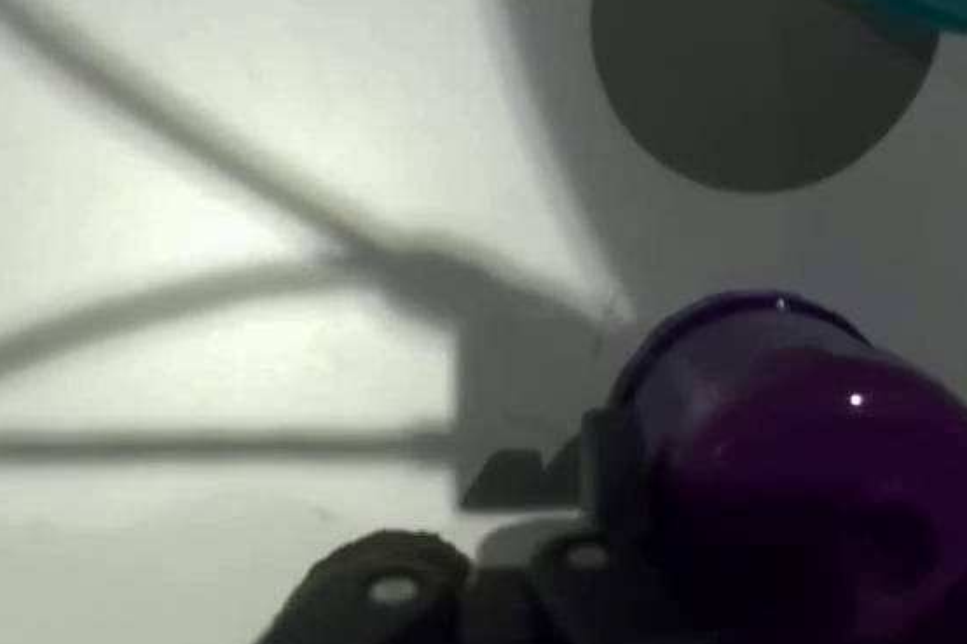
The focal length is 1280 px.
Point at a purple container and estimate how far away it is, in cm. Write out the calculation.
Pixel: (826, 466)
Endpoints: (703, 596), (933, 382)
Size in pixels = √((933 − 703)² + (596 − 382)²) = 314 px
Real size ≈ 3.7 cm
Depth = focal length × real size ÷ size in pixels = 1280 × 3.7 ÷ 314 = 15.1 cm
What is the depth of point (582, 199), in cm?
20.0
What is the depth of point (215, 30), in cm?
19.1
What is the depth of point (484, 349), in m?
0.203
